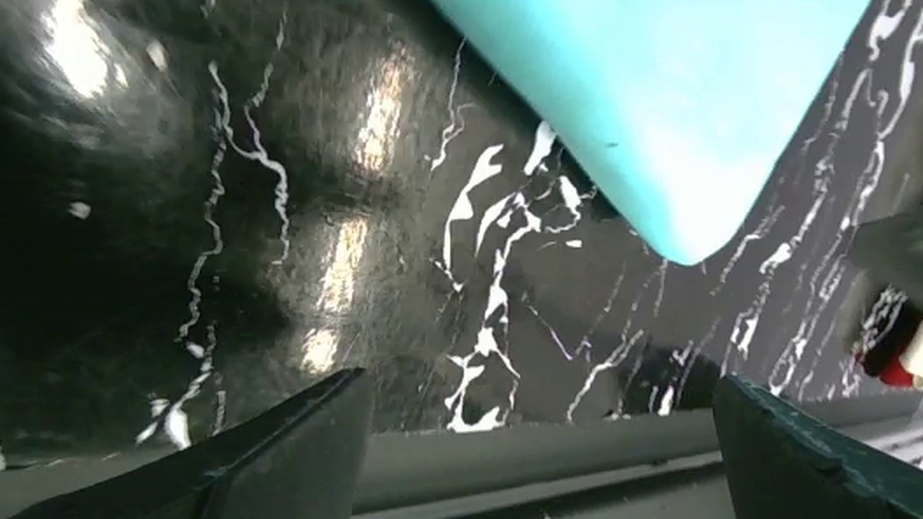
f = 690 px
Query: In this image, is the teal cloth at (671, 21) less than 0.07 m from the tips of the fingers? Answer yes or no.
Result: No.
